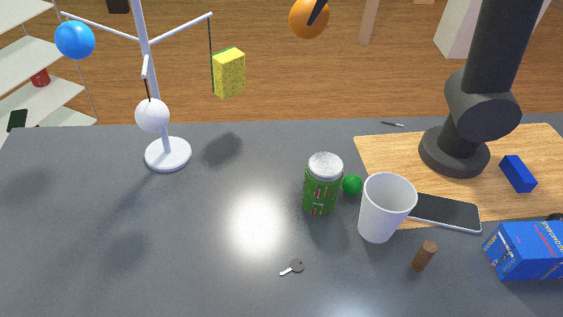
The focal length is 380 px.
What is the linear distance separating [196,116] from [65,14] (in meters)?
1.416

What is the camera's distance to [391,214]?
24.84 inches

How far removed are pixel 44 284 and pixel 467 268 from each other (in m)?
0.721

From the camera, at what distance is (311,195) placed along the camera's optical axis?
0.709 meters

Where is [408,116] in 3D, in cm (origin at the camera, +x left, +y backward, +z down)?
(-68.3, -214.8, -23.0)

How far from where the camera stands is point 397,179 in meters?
0.686

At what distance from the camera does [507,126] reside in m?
0.741

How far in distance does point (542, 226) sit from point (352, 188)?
0.311 metres

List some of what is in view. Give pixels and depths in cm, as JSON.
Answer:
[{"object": "ball", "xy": [74, 40], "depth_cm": 64.3}, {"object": "block", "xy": [518, 174], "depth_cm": 81.7}, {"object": "jar", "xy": [322, 183], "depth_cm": 67.7}, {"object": "box", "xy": [551, 249], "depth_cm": 64.6}]

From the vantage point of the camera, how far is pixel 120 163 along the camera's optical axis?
80.7 centimetres

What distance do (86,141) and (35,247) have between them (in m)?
0.274

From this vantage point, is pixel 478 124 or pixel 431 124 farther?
pixel 431 124

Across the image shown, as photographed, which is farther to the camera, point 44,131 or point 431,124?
point 431,124

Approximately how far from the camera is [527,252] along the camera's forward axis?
639 millimetres

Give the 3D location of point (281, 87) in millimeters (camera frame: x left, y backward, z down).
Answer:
(2, -2263, -415)

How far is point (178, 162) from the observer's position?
0.803 meters

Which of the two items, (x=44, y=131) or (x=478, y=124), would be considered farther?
(x=44, y=131)

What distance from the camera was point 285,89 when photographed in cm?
225.4
